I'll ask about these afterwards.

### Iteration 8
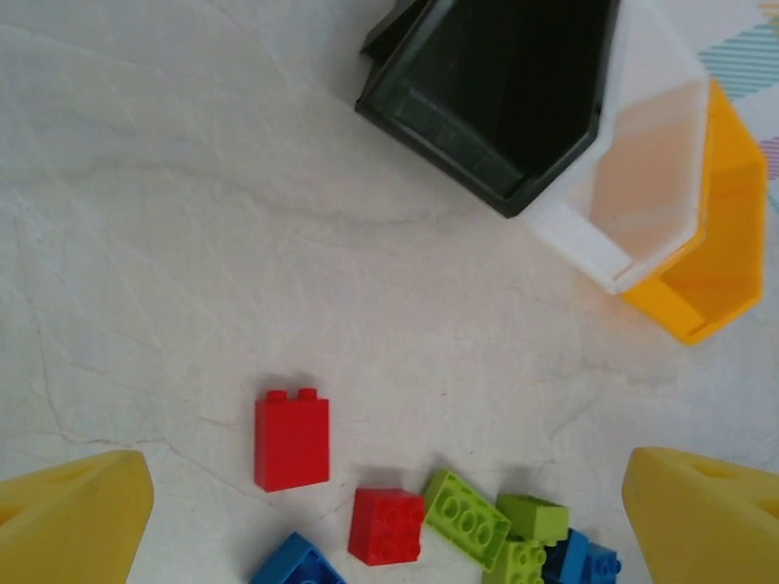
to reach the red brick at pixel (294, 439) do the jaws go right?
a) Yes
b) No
b)

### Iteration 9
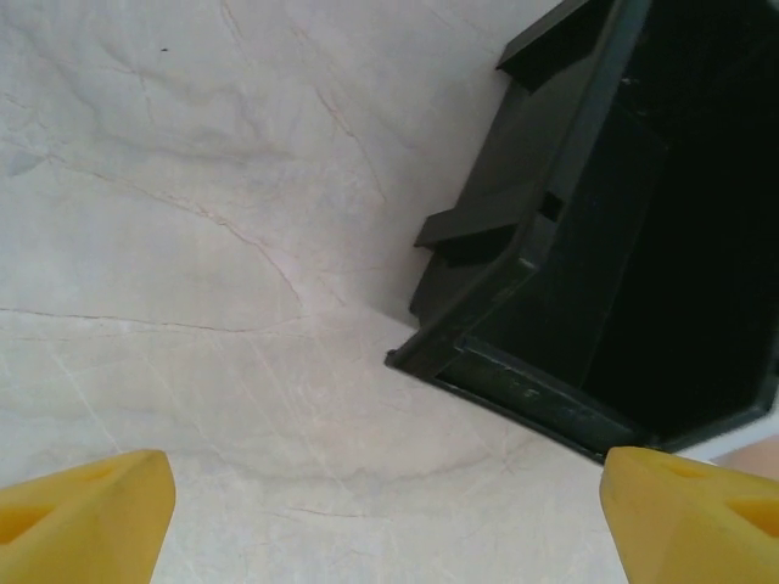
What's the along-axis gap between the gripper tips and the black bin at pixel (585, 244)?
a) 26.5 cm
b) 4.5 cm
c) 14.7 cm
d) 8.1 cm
c)

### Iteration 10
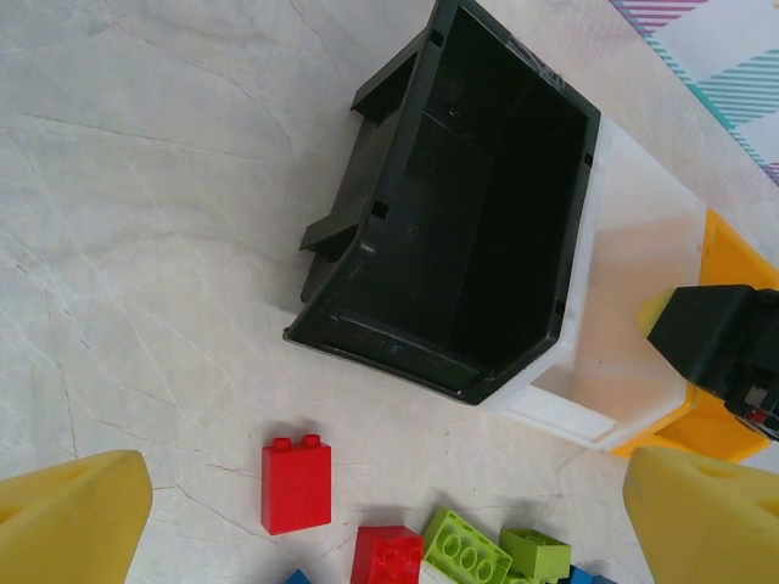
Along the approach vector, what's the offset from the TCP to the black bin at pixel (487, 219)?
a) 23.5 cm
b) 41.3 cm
a)

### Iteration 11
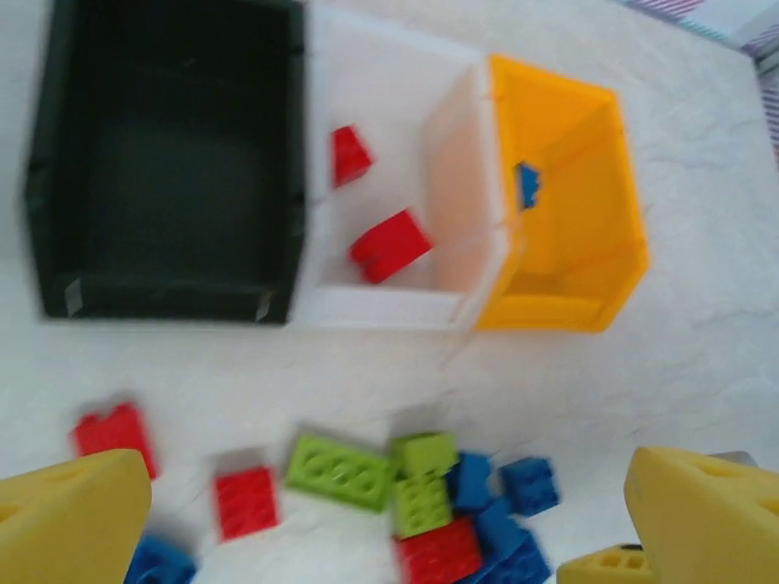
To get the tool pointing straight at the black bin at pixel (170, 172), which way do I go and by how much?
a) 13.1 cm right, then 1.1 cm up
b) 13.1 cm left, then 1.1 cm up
b)

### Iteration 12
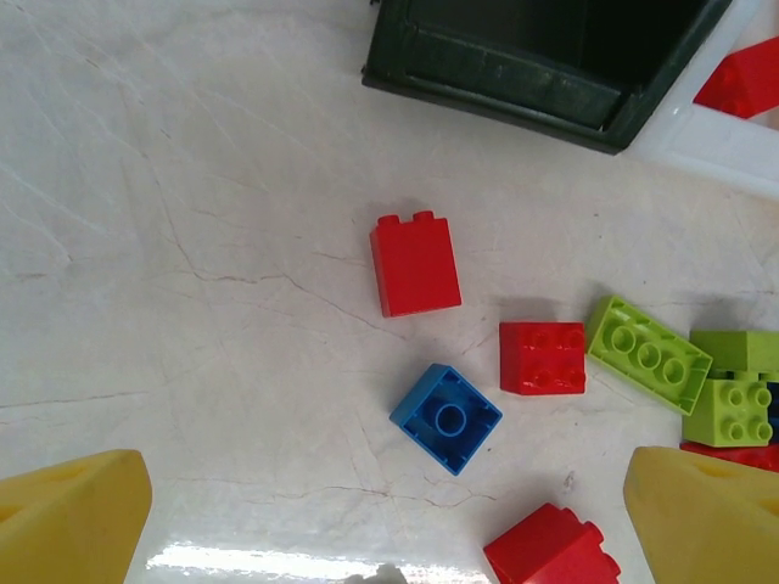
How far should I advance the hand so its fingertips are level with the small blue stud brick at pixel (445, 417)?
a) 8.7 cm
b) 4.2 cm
a)
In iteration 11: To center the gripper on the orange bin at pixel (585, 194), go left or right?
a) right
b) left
a)
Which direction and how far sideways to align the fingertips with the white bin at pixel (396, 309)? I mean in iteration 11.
0.8 cm right
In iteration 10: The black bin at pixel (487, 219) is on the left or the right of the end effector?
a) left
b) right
b)
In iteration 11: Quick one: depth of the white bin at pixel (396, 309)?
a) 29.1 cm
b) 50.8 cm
a)
